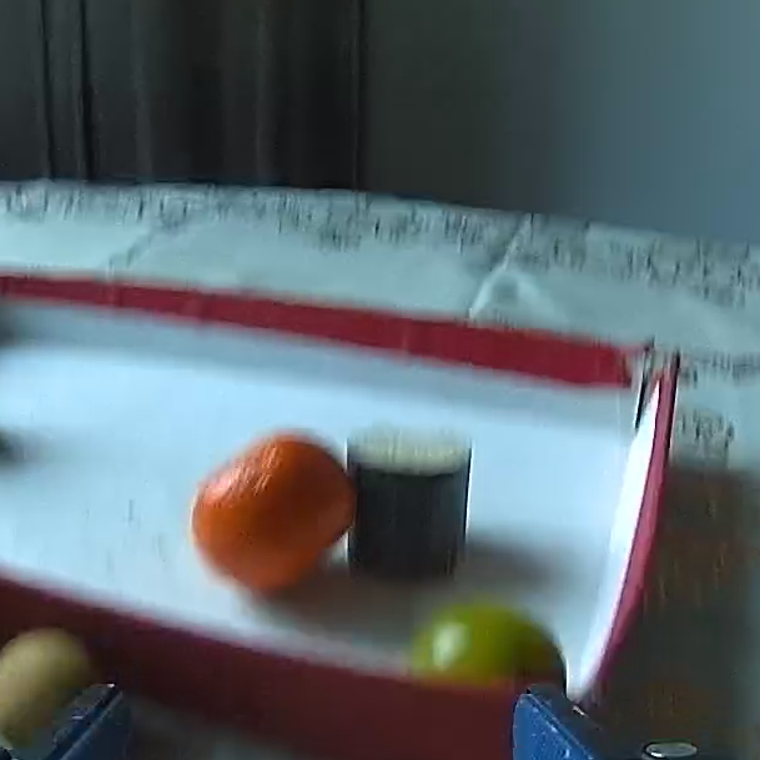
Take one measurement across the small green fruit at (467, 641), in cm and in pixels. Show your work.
Physical size ≈ 3.0 cm
Edges: (415, 640), (557, 645)
Size in pixels = √((557 − 415)² + (645 − 640)²) = 142 px
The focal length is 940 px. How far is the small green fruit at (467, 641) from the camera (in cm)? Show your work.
Distance = focal length × physical size / size in pixels = 940 × 3.0 / 142 = 19.9 cm
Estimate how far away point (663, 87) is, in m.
1.039
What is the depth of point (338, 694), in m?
0.182
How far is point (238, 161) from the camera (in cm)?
127.5
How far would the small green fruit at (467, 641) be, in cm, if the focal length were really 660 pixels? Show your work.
Distance = focal length × physical size / size in pixels = 660 × 3.0 / 142 = 13.9 cm
